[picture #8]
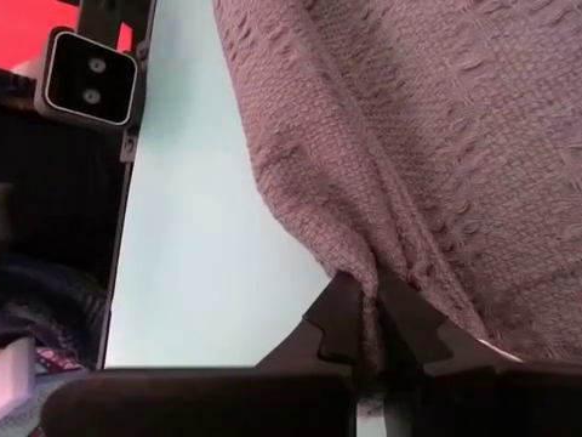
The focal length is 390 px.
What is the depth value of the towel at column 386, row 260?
about 10.7 centimetres
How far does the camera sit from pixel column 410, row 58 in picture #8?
about 13.9 centimetres
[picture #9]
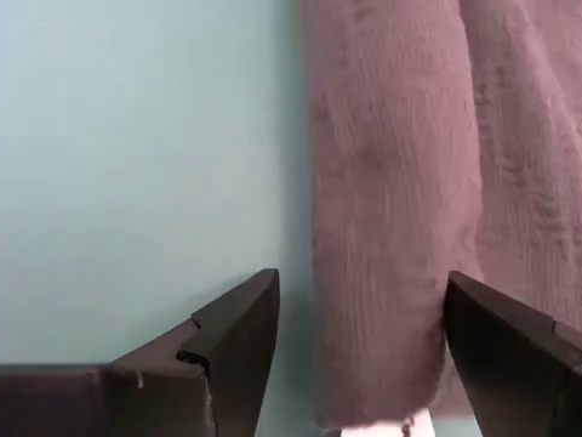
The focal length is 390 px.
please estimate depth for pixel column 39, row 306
about 10.1 centimetres
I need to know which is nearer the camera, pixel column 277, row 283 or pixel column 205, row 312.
pixel column 205, row 312
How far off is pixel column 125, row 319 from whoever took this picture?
about 10.6 centimetres
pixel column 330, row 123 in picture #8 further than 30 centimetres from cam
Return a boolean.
false
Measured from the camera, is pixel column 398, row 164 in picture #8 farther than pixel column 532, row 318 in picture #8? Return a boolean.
true
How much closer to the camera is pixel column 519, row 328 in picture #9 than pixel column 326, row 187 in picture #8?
5.2 centimetres
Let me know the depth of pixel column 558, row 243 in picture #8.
about 9.5 centimetres
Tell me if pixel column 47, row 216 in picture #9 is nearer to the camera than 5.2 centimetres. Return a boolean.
false
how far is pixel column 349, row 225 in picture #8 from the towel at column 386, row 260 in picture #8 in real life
about 1.5 centimetres
